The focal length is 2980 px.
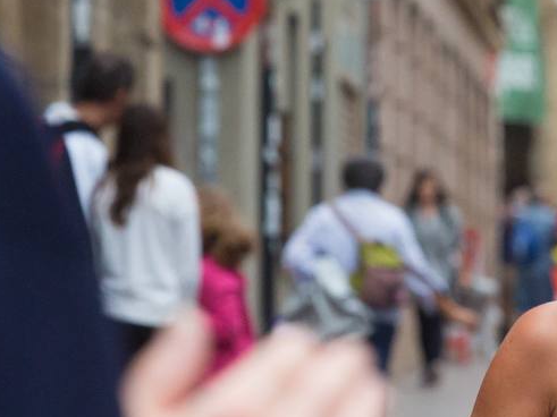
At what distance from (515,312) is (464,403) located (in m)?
11.6

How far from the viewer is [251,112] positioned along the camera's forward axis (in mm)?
24996

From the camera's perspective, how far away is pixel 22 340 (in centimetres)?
138

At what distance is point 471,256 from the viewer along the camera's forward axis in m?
36.5

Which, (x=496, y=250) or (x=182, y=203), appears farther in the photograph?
(x=496, y=250)

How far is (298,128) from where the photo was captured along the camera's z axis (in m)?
28.8

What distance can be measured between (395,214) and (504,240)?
43.9 feet

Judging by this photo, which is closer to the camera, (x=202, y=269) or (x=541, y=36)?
(x=202, y=269)

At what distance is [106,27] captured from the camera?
2023cm

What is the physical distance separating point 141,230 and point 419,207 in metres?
12.7

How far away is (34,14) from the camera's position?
60.5 feet

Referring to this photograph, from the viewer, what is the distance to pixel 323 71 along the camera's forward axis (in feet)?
97.6

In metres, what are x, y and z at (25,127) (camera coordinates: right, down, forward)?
(-0.12, -0.04, 1.42)

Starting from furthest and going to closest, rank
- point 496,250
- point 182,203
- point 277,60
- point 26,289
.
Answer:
point 496,250 → point 277,60 → point 182,203 → point 26,289

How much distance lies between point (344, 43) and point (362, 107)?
2.29 m

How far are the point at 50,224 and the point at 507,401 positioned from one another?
119 inches

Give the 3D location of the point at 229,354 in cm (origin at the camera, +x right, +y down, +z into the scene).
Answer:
(-19, 56, 1150)

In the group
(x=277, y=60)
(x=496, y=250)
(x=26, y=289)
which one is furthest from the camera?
(x=496, y=250)

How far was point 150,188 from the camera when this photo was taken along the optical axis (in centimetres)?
1089

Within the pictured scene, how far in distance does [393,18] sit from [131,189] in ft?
89.2

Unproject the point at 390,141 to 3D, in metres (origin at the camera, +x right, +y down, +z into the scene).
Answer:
(1.37, -0.83, 36.50)

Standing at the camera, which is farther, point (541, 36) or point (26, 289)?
point (541, 36)

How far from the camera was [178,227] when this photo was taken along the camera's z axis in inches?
430
